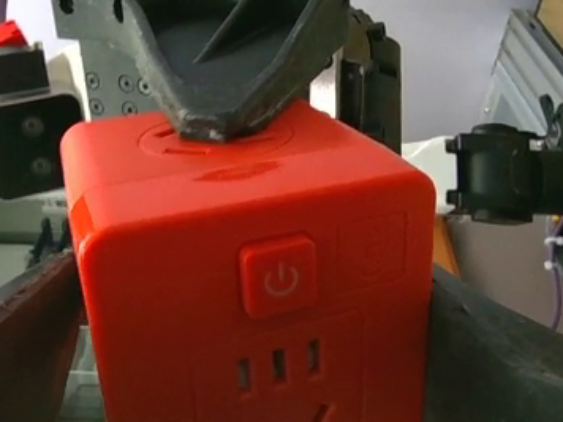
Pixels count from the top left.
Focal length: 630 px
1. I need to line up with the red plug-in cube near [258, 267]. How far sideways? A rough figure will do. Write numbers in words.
right five millimetres
